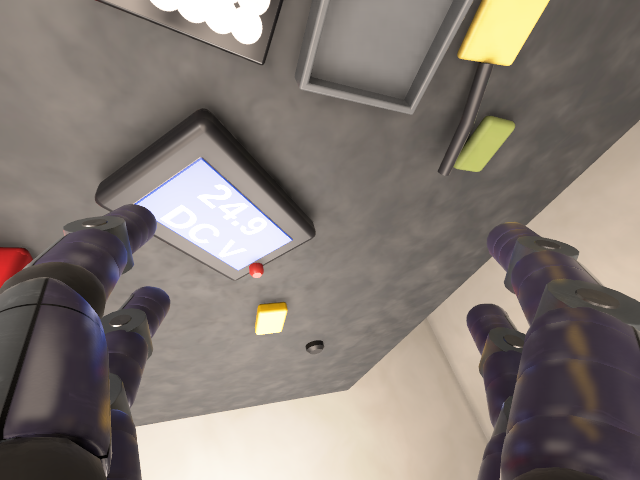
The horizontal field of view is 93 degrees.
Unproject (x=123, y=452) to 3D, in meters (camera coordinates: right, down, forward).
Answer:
(-0.053, 0.058, 0.083)

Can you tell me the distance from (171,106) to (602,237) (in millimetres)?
1953

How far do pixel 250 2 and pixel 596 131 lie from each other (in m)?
0.398

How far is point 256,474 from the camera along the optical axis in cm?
154.5

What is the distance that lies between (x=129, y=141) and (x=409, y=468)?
7.171ft

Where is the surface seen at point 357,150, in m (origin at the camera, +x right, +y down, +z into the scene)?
(0.036, -0.086, 0.294)

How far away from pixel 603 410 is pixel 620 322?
34 millimetres

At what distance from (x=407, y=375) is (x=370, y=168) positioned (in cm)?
220.6

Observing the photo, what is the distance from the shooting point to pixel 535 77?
0.918ft

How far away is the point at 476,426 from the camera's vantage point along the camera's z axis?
2073 millimetres

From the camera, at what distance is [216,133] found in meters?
0.223

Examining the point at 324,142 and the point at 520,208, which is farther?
the point at 520,208

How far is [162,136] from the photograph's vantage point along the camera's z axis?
233 millimetres

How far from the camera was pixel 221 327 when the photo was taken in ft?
1.613

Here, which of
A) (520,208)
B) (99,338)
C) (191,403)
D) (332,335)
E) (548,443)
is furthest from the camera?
(191,403)

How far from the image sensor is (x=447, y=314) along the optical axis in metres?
2.384

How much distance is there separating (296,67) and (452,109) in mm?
153

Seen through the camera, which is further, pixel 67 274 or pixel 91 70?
pixel 91 70

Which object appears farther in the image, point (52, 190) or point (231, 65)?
point (52, 190)

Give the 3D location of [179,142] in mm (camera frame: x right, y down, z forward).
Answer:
(-101, -70, 220)

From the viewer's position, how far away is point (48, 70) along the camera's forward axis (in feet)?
0.634

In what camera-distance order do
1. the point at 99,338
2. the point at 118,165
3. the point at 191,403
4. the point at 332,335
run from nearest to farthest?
1. the point at 99,338
2. the point at 118,165
3. the point at 332,335
4. the point at 191,403

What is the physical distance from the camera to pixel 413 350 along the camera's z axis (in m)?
2.334
